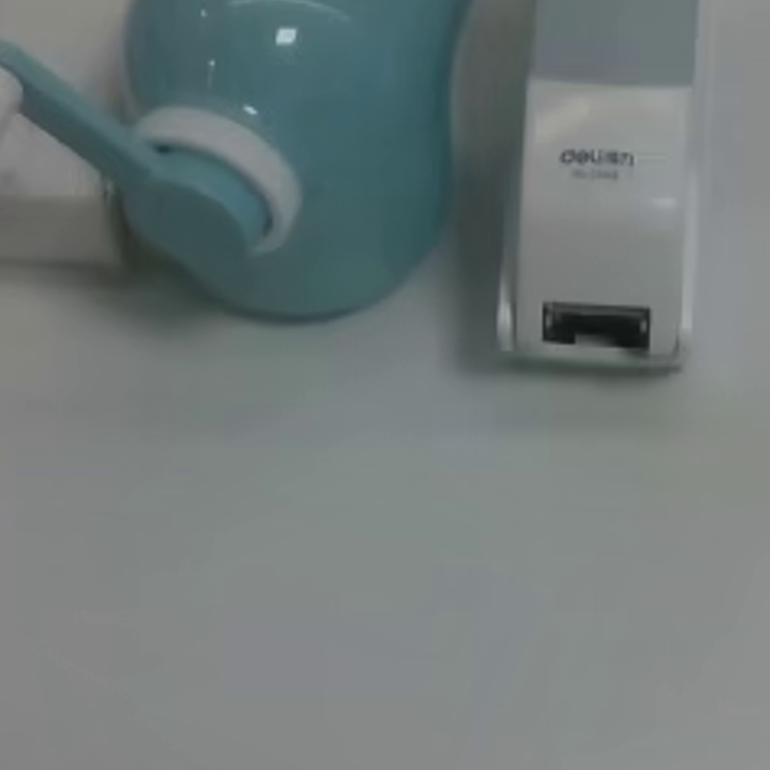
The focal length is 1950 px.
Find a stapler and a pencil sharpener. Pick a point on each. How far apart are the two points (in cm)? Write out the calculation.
Stapler: at (612, 50), depth: about 40.8 cm
Pencil sharpener: at (300, 66), depth: about 38.7 cm
Difference across the image: about 6.2 cm
Depth difference = 40.8 - 38.7 = 2.1 cm
Total distance = sqrt(difference across the image^2 + depth difference^2) = sqrt(6.2^2 + 2.1^2) = 6.5 cm
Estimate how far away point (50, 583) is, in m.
0.407
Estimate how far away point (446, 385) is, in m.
0.439
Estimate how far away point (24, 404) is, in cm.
43.3
